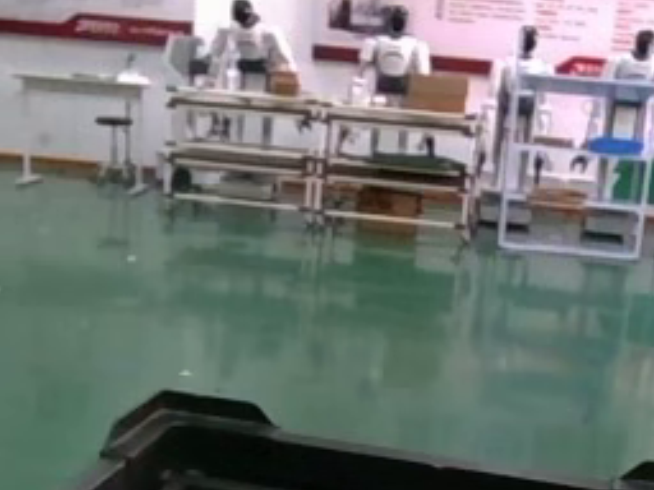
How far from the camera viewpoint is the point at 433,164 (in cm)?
584.6

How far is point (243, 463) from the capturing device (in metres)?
0.55

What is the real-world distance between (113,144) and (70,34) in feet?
2.66

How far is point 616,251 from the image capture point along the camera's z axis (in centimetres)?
589.3

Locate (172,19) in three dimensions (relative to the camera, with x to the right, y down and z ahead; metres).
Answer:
(-0.977, -1.420, 6.759)

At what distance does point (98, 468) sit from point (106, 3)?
6668 mm

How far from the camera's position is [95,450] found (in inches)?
107.24

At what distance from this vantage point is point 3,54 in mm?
6979

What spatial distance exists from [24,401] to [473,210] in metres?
3.37

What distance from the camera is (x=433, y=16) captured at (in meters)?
6.46

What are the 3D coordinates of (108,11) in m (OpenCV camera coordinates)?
(-1.396, -1.478, 6.832)

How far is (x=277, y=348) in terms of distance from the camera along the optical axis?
145.87 inches

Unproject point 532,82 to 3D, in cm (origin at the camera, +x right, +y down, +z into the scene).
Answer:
(117.7, -90.8, 583.1)

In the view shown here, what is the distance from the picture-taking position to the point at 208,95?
6.13 metres

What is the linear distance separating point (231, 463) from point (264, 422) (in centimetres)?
2.9

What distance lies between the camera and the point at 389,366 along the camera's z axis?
3.58 m

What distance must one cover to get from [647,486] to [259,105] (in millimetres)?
5641

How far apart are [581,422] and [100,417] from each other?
1.49m
